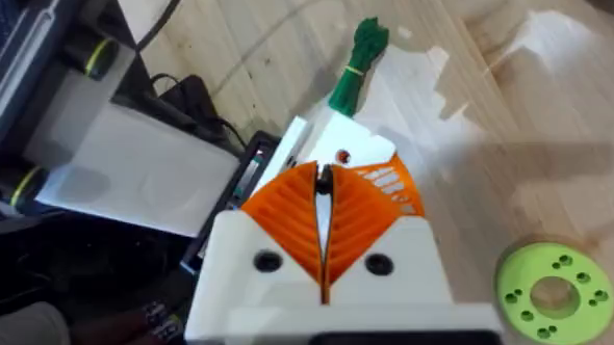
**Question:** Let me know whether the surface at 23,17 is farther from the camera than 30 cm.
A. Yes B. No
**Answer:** B.

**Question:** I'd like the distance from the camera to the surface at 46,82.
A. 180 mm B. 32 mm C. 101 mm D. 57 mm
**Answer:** A.

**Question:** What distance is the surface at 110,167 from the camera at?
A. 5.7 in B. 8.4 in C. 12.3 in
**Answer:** B.

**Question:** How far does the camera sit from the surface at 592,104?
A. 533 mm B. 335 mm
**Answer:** B.

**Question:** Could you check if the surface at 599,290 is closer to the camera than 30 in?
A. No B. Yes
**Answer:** B.

